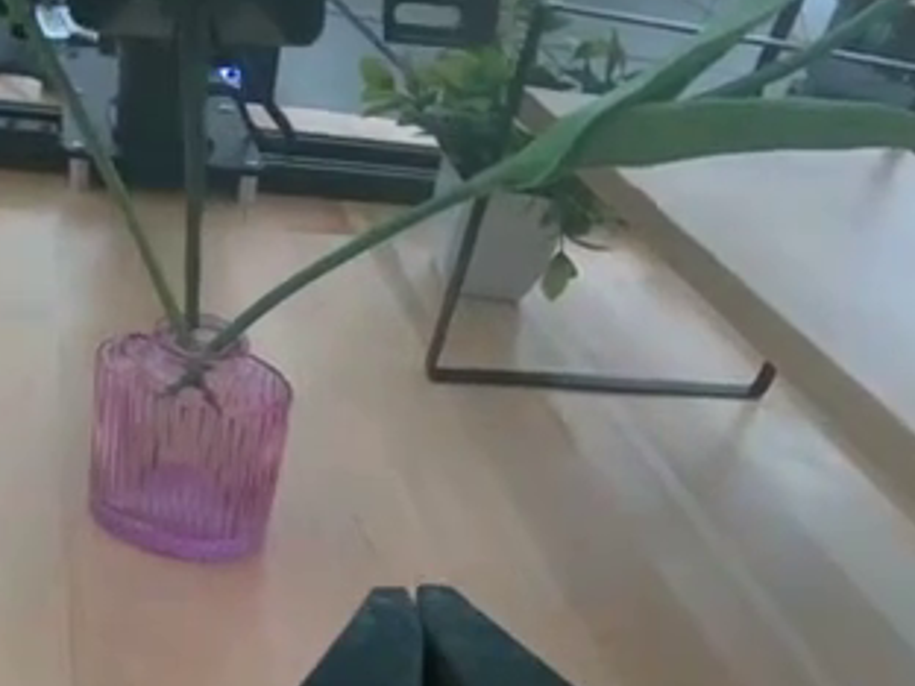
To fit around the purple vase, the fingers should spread 6.4 cm.
